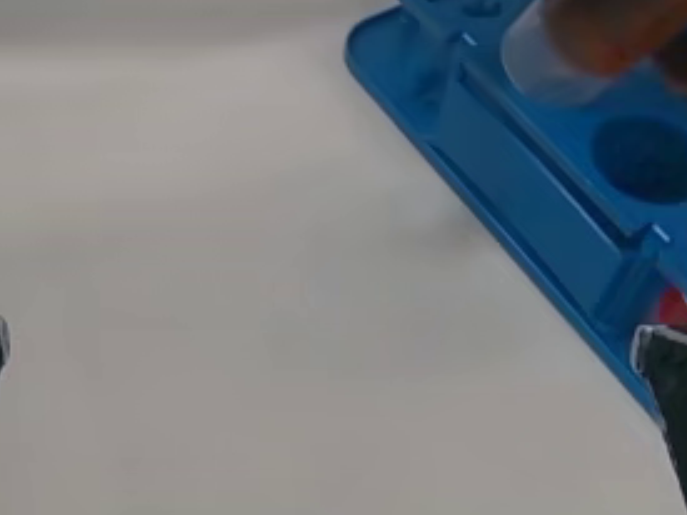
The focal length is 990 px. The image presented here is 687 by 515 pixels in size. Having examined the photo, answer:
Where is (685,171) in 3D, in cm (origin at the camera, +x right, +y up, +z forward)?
(8.2, 2.1, 24.7)

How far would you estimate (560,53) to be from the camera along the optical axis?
234mm

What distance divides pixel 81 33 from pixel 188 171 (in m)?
0.063

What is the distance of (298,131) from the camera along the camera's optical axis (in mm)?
284

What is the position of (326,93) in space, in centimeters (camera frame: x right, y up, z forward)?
(-0.6, 4.9, 29.4)

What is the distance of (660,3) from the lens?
214 millimetres

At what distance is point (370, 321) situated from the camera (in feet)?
0.830

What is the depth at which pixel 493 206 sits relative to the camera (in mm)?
271

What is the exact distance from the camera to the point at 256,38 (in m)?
0.303

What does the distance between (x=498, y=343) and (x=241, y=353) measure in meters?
0.065

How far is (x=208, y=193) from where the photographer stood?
0.268 m

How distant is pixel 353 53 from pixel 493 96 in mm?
65

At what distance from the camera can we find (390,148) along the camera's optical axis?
286mm

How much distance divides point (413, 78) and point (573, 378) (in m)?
0.101

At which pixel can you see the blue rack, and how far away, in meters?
(535,218), 0.257 meters
